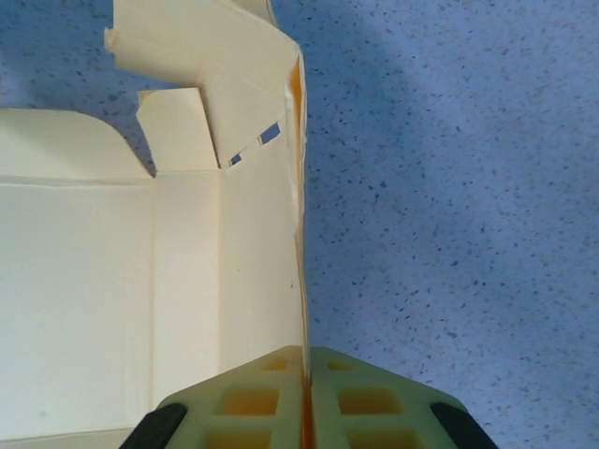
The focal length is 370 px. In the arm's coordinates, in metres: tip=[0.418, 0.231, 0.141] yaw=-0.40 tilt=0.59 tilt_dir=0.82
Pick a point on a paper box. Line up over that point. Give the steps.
Paper box: pixel (146, 284)
Where the gripper would land: (257, 307)
Error right in the image ~ -0.061 m
Error up in the image ~ 0.014 m
Image right, in the arm's axes = (cos(yaw), sin(yaw)) = (cos(-0.40), sin(-0.40)) = (0.921, -0.389)
Image up, in the arm's axes = (-sin(yaw), cos(yaw)) = (0.389, 0.921)
Move = error right * image right + error up * image up = -0.061 * (0.921, -0.389) + 0.014 * (0.389, 0.921) = (-0.051, 0.037) m
Goal = tip + move = (0.418, 0.231) + (-0.051, 0.037) = (0.367, 0.268) m
Length of the move = sqrt((-0.051)**2 + 0.037**2) = 0.063 m
Lined up already (within 0.02 m)? 0.063 >= 0.02, so no
